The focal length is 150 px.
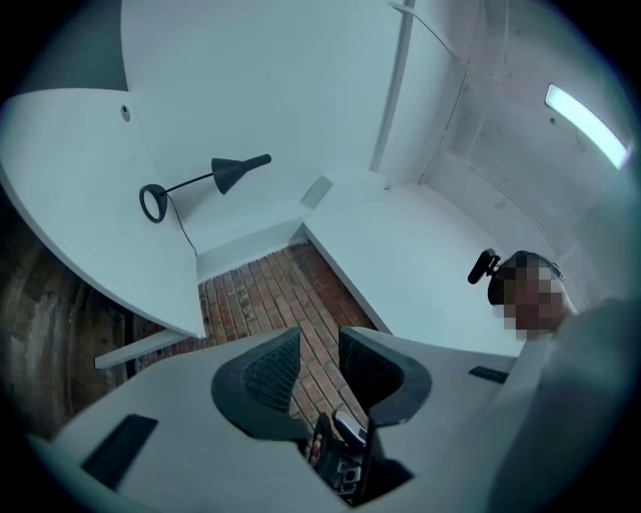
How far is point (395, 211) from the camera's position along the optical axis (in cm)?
105.1

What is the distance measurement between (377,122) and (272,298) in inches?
49.61

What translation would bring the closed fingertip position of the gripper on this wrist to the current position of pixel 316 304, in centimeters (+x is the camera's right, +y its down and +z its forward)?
(-1.8, 20.0, 62.8)

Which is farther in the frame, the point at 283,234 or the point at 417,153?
the point at 417,153

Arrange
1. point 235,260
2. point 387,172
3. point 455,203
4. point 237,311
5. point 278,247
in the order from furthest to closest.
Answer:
point 455,203
point 387,172
point 278,247
point 235,260
point 237,311

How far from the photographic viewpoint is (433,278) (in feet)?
2.32

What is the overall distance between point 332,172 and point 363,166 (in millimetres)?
300

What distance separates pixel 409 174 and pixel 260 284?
5.417ft

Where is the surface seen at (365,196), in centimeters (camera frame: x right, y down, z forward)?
(34.2, -42.3, 105.7)

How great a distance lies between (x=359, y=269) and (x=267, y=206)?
63.2 cm

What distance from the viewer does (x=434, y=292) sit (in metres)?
0.66

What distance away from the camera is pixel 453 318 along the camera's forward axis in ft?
1.87

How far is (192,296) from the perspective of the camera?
476 mm

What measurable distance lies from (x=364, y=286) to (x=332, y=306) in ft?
0.64

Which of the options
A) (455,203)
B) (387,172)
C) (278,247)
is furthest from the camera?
(455,203)

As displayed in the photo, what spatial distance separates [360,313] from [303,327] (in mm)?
286

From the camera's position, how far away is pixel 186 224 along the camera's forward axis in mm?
634

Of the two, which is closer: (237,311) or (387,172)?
(237,311)

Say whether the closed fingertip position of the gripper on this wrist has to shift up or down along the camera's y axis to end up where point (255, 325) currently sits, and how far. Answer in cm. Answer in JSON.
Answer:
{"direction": "down", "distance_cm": 28.3}

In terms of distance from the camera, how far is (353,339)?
0.08 meters

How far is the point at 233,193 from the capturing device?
68.8 centimetres

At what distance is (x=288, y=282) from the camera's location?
2.640ft

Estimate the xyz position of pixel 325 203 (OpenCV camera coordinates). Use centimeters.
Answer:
(3.7, -30.5, 89.4)

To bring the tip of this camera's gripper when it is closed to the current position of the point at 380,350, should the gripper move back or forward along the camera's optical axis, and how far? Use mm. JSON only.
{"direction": "back", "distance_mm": 44}

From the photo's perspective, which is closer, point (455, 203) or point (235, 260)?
point (235, 260)

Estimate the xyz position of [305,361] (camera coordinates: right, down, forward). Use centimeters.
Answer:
(-5.6, 46.2, 56.8)

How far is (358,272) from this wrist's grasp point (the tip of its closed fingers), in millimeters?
624
